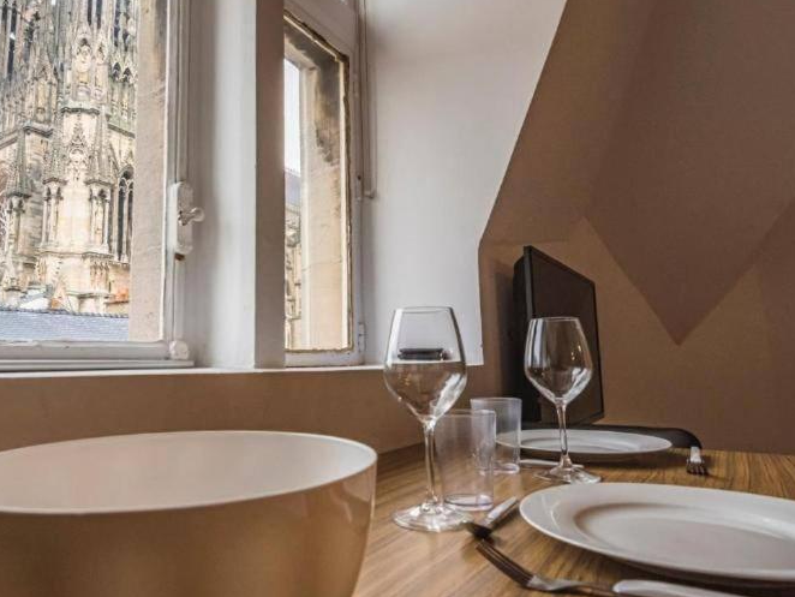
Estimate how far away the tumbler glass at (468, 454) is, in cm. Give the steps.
Endpoints: (465, 408), (465, 510)
True size ≈ 12.6 cm
Size in the image = 510 − 408 = 102 px
Focal length ≈ 580 px
Depth = focal length × true size ÷ size in the image = 580 × 12.6 ÷ 102 = 71.6 cm
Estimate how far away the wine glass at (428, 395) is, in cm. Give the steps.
Endpoints: (425, 306), (427, 532)
True size ≈ 26.3 cm
Size in the image = √((427 − 425)² + (532 − 306)²) = 226 px
Depth = focal length × true size ÷ size in the image = 580 × 26.3 ÷ 226 = 67.5 cm
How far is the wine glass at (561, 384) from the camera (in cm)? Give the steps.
Endpoints: (556, 317), (565, 483)
True size ≈ 24.9 cm
Size in the image = √((565 − 556)² + (483 − 317)²) = 166 px
Depth = focal length × true size ÷ size in the image = 580 × 24.9 ÷ 166 = 87.0 cm
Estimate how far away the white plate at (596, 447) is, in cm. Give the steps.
Endpoints: (520, 445), (673, 445)
True size ≈ 27.5 cm
Size in the image = 673 − 520 = 153 px
Depth = focal length × true size ÷ size in the image = 580 × 27.5 ÷ 153 = 104.2 cm
